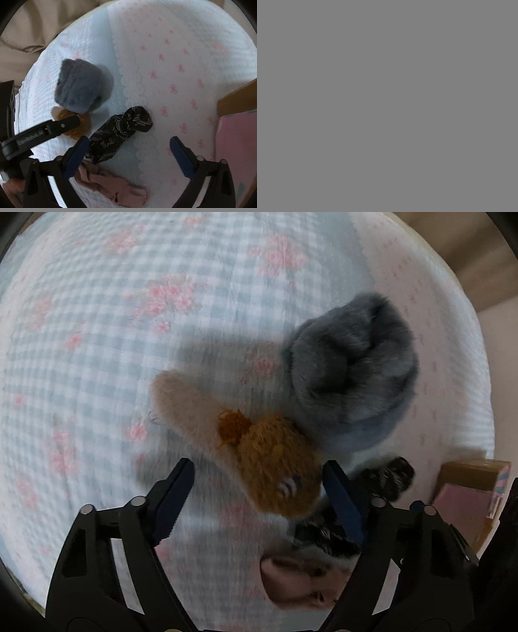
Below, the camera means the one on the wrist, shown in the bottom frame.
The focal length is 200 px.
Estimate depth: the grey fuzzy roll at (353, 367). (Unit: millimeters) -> 88 millimeters
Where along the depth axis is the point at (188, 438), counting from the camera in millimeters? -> 113 millimeters
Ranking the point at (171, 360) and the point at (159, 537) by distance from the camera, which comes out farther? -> The point at (171, 360)
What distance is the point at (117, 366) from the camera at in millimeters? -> 110 millimeters
